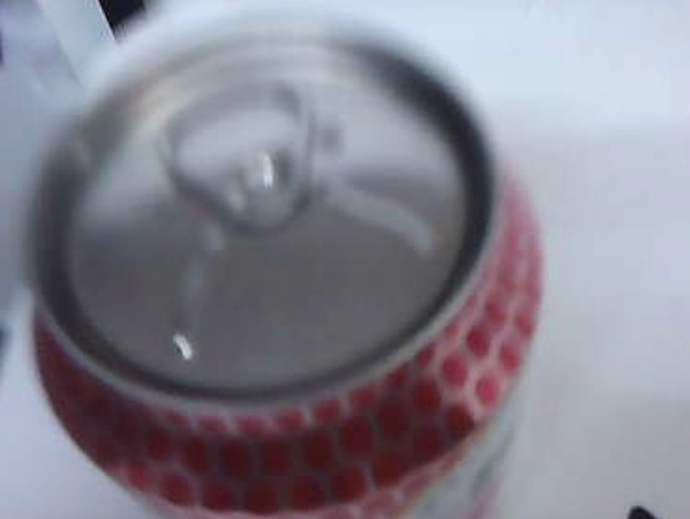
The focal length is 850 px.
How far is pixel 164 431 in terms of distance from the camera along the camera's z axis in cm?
9.5

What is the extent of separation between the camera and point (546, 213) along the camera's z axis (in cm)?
22.7

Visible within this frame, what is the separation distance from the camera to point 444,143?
0.344 feet

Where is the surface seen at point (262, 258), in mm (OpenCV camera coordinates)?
(-9, 0, 98)

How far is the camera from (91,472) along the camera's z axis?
203 mm

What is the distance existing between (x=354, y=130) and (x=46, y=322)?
43 millimetres

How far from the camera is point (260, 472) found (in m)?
0.094

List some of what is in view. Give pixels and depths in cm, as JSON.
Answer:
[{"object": "can", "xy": [281, 341], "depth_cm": 9.3}]

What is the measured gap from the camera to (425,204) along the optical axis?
0.100 metres

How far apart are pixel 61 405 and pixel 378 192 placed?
1.76 inches

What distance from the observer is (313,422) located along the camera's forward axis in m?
0.092

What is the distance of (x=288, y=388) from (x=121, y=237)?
0.029m

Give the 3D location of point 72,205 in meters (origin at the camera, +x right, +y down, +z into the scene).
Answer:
(-0.033, -0.007, 0.105)

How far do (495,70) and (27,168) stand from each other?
504mm

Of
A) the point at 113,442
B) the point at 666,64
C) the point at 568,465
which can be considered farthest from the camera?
the point at 666,64

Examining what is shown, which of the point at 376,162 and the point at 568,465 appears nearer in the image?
the point at 376,162

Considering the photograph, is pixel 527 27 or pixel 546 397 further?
pixel 527 27

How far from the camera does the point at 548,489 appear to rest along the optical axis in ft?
0.625
